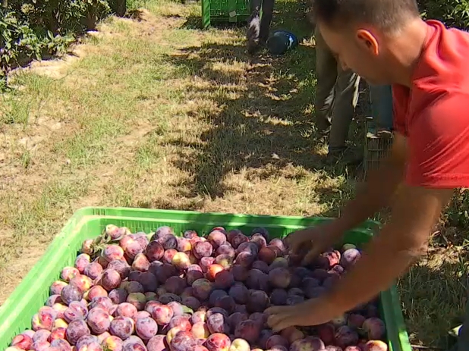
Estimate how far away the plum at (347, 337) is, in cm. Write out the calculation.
Edges: (334, 337), (358, 337)
Actual span ~ 7.6 cm
Apparent span = 358 - 334 = 24 px
Focal length ~ 590 px
Depth = focal length * actual span / apparent span = 590 * 7.6 / 24 = 186.8 cm
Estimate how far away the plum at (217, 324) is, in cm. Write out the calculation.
Edges: (206, 324), (226, 324)
Actual span ~ 6.4 cm
Apparent span = 226 - 206 = 20 px
Depth = focal length * actual span / apparent span = 590 * 6.4 / 20 = 188.8 cm
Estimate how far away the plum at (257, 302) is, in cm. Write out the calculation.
Edges: (246, 303), (269, 302)
Actual span ~ 8.0 cm
Apparent span = sqrt((269 - 246)**2 + (303 - 302)**2) = 23 px
Depth = focal length * actual span / apparent span = 590 * 8.0 / 23 = 205.2 cm
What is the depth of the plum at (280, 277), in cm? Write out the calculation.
Edges: (268, 277), (291, 277)
Actual span ~ 8.3 cm
Apparent span = 291 - 268 = 23 px
Depth = focal length * actual span / apparent span = 590 * 8.3 / 23 = 212.9 cm
